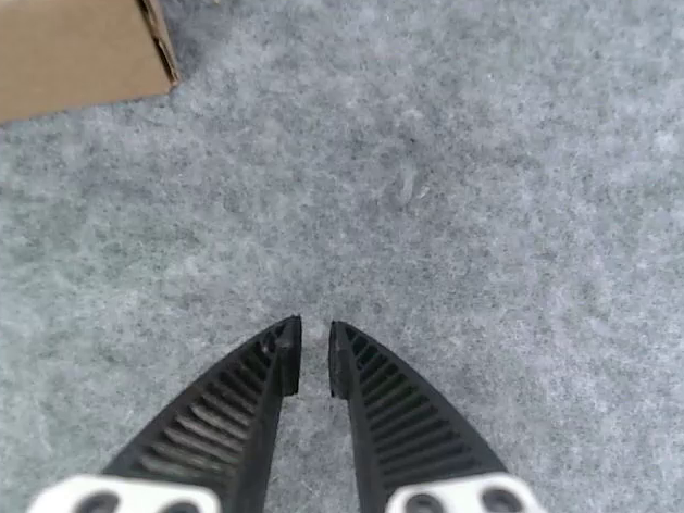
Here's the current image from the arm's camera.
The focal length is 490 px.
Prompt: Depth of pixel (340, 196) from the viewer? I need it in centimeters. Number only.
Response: 20.4

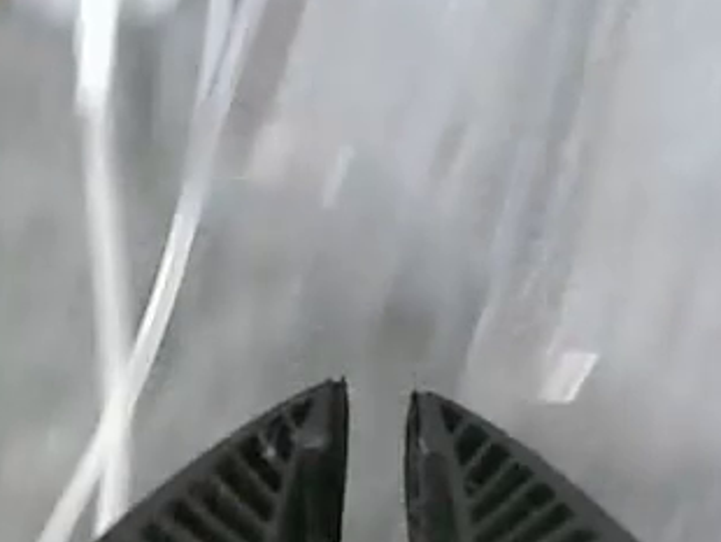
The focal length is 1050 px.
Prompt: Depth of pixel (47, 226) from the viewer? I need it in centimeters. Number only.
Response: 15.4

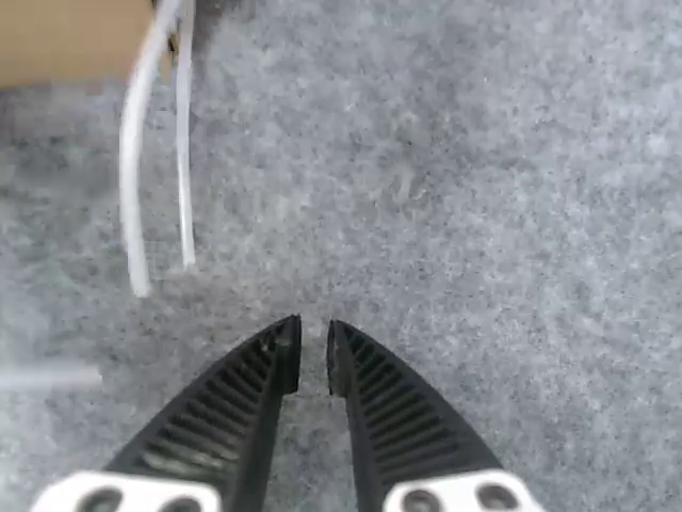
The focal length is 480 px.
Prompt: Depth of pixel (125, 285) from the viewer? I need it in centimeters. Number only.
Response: 13.1

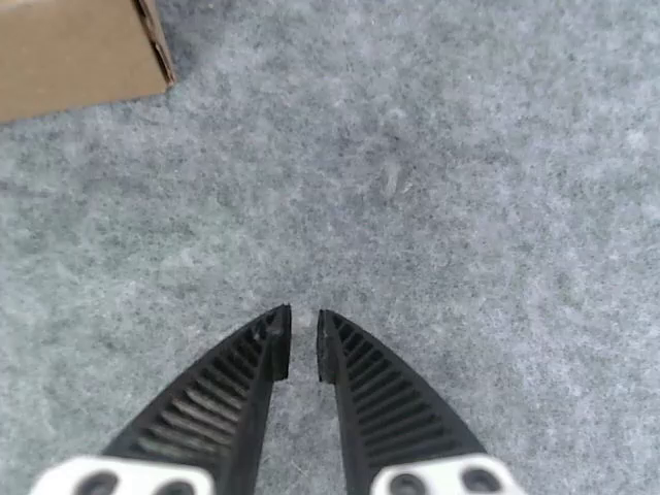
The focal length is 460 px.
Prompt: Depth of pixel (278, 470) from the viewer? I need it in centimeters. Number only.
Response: 16.1

